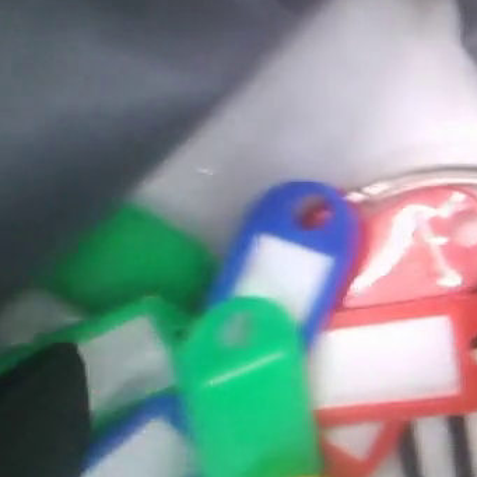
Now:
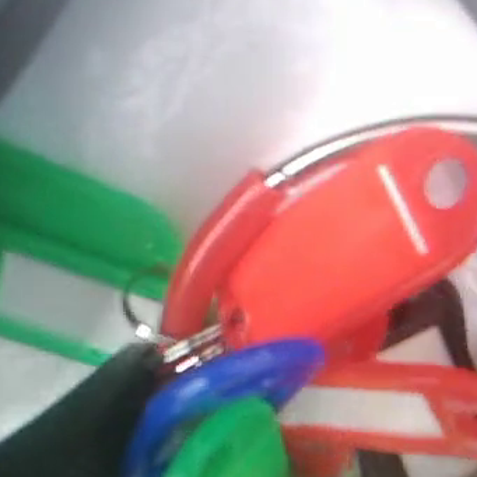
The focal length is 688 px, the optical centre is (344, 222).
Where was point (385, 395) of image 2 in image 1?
moved
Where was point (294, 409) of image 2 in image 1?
moved
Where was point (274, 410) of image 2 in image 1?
moved
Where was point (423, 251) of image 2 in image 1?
moved
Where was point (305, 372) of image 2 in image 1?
moved
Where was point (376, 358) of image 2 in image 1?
moved
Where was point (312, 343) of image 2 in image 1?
moved
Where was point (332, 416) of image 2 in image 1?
moved
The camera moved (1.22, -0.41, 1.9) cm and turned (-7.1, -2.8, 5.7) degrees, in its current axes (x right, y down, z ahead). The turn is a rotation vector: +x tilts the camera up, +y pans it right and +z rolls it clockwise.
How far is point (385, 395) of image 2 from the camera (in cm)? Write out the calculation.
Match in image 1: it moved, so can't triangulate
Estimated depth ≈ 9.8 cm
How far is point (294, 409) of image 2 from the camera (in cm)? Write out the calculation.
Match in image 1: it moved, so can't triangulate
Estimated depth ≈ 9.7 cm
